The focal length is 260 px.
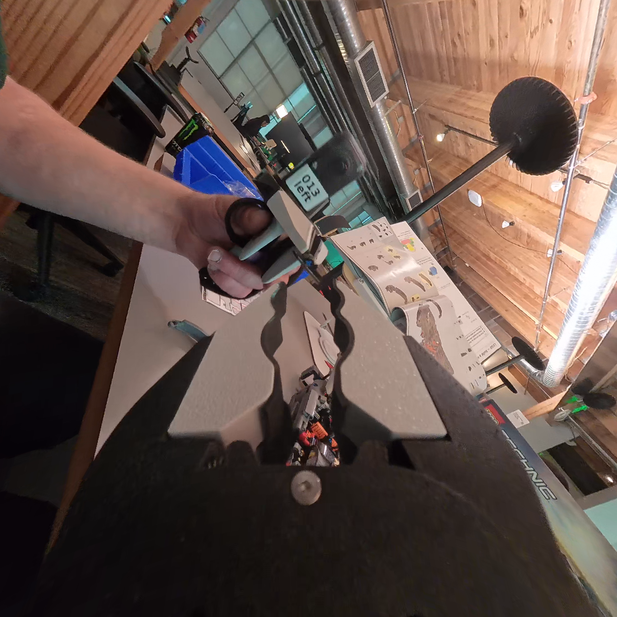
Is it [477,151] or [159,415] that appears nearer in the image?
[159,415]

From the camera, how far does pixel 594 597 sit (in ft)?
1.252

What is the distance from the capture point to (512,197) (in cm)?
373.0

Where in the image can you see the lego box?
(521, 447)

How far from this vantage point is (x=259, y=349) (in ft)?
0.288

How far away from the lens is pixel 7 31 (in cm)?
35.6

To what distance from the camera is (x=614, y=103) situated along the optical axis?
85.82 inches

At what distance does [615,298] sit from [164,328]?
4.694 meters

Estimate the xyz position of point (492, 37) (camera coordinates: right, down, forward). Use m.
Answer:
(1.924, -2.843, 2.712)

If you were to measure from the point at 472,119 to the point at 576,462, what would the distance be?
622.7 cm

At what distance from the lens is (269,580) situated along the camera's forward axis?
39 mm

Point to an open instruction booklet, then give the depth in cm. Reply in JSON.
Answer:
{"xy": [410, 283], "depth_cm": 64.1}

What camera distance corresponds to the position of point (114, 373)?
205mm

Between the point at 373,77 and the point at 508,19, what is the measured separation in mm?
1836

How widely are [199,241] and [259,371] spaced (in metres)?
0.227

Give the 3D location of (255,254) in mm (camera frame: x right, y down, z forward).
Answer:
(-47, -49, 234)

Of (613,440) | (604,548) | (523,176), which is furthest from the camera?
(613,440)

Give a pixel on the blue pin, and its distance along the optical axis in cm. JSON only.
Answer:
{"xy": [308, 263], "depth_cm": 15.1}

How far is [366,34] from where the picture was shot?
4.103m

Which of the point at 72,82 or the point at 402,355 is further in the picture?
the point at 72,82
